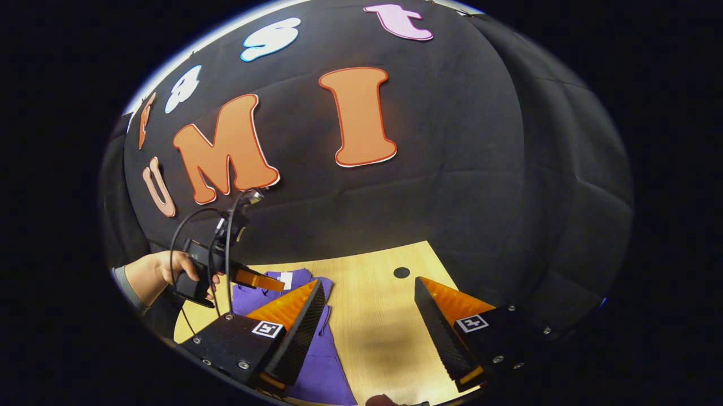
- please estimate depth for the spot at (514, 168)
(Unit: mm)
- about 499 mm
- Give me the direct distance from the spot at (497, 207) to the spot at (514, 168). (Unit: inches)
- about 7.5 in
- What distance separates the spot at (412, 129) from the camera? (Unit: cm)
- about 43.4 cm
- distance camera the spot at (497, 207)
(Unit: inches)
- about 21.5 in
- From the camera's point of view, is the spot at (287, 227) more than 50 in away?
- no
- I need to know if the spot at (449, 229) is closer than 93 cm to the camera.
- yes
